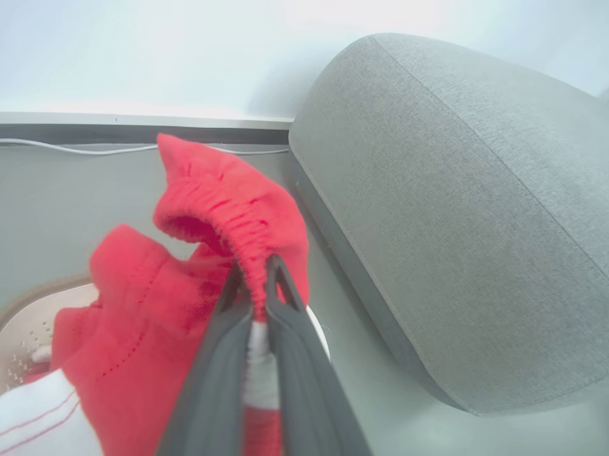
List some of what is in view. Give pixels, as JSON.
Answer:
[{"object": "clothing", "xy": [233, 209]}]

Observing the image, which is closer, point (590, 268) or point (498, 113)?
point (590, 268)

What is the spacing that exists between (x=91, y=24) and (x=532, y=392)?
0.732m

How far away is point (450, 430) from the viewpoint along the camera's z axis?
1.693ft

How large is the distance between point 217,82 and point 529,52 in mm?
930

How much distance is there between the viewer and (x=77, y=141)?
1.728 feet

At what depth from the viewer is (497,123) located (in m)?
0.388

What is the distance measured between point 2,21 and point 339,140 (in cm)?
49.9

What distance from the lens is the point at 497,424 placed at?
0.561 metres

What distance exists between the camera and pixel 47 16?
0.377 meters

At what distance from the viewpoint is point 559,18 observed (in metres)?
0.883

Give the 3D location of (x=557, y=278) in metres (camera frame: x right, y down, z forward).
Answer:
(0.243, 0.049, 0.317)

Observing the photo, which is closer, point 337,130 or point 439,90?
point 439,90

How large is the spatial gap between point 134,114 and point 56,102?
0.127 meters

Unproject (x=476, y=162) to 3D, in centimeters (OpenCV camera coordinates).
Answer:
(19.2, -7.3, 37.1)

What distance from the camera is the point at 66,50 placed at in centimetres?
42.1

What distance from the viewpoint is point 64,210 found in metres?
0.447

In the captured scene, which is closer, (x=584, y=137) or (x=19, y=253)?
(x=19, y=253)
